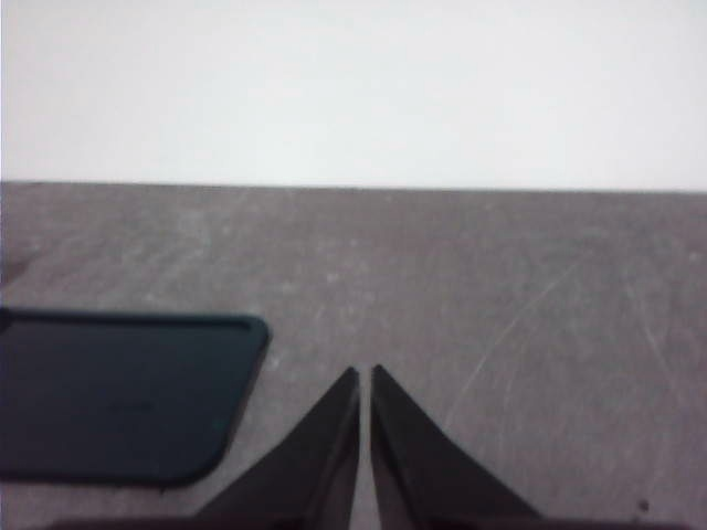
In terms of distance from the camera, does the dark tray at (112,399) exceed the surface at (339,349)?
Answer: no
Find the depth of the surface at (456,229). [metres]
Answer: 0.585
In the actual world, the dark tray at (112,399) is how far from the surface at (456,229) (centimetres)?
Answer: 39.7
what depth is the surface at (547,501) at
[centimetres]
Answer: 26.4
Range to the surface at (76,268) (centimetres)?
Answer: 49.7
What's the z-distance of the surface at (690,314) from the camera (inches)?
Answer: 16.7
